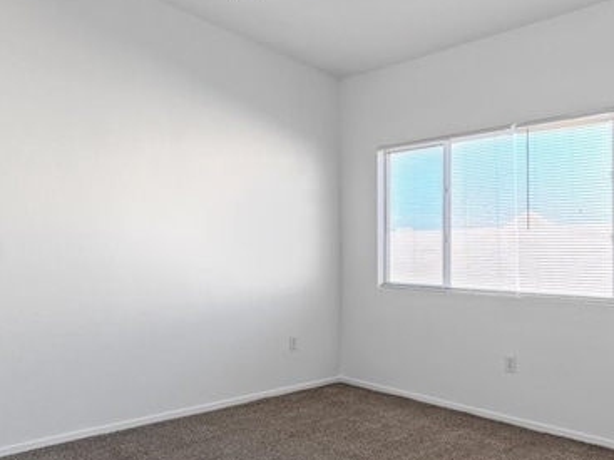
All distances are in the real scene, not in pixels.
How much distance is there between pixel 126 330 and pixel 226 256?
3.12 feet

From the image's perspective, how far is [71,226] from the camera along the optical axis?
370cm

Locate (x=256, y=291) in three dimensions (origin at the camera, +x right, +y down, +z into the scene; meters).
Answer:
(-0.40, 0.49, 4.67)

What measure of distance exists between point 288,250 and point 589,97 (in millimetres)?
2416

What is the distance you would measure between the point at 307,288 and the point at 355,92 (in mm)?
1741

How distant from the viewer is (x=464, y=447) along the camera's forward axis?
3582mm

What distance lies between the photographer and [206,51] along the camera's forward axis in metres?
4.42

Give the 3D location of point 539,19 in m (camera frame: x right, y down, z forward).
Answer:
(1.49, -1.36, 3.94)

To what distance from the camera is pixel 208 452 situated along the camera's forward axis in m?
3.44

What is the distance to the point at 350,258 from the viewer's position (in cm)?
523

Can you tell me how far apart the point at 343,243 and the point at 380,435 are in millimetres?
1930

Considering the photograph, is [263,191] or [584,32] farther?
[263,191]

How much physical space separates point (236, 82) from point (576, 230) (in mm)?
2632

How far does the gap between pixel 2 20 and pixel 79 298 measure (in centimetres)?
173

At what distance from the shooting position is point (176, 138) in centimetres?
423

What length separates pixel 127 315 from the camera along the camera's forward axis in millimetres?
3939

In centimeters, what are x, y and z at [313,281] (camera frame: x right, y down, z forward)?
(5, 45, 510)

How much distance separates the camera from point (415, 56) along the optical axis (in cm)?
466

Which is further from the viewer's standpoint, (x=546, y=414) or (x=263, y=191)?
(x=263, y=191)

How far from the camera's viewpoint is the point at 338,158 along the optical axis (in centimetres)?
533

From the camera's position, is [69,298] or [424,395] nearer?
[69,298]
